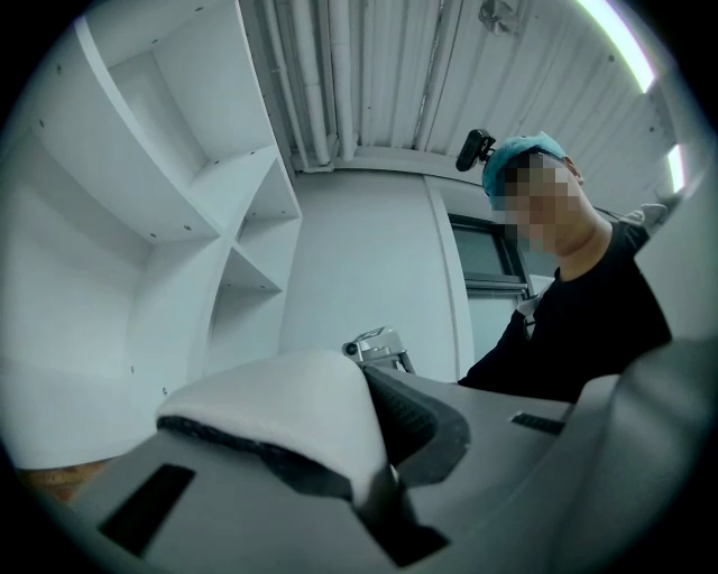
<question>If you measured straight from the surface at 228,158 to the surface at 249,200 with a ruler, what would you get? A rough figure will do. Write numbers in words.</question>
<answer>twenty-three centimetres</answer>
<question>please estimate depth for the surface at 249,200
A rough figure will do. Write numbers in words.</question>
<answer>thirty-one centimetres</answer>
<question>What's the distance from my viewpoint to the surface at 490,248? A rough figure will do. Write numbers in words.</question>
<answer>one hundred fifty-one centimetres</answer>
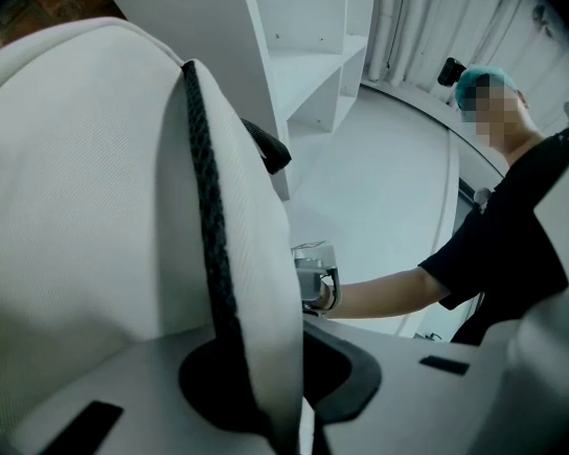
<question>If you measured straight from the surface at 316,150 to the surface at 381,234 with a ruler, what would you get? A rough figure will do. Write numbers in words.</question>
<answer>fifty-five centimetres</answer>
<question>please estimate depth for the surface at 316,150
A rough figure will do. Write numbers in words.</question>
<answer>fifty-three centimetres</answer>
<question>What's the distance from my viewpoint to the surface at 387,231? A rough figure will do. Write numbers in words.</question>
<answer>seventy-six centimetres</answer>
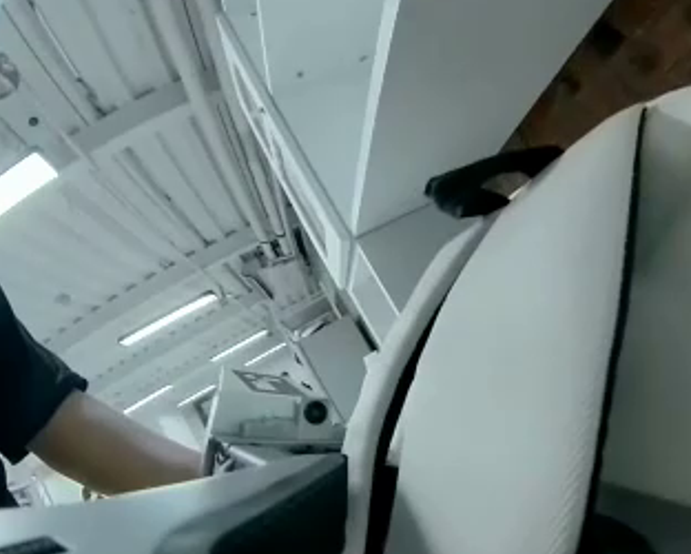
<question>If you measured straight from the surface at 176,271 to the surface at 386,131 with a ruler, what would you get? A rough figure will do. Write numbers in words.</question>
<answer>three hundred seventy centimetres</answer>
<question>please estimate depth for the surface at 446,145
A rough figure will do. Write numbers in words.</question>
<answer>thirty-seven centimetres</answer>
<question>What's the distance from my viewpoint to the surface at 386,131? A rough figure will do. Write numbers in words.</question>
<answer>twenty-nine centimetres</answer>
